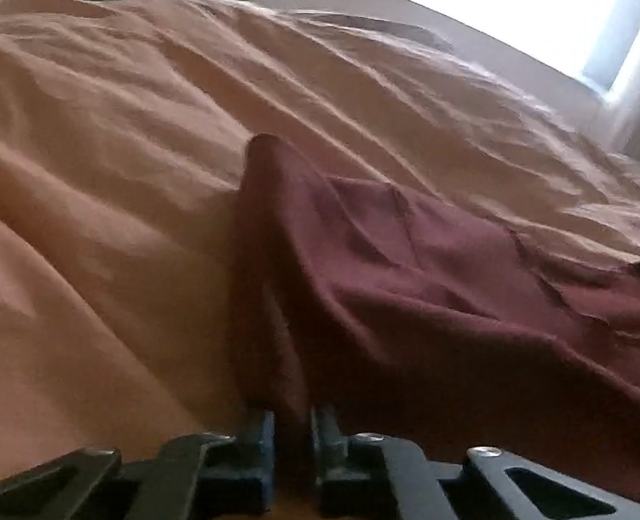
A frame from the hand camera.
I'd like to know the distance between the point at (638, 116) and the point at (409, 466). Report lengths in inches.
114.4 inches
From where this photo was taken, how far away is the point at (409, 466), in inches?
3.6 inches
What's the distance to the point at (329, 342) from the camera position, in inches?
6.9 inches
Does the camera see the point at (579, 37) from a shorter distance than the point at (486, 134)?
No
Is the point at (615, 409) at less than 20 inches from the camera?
Yes
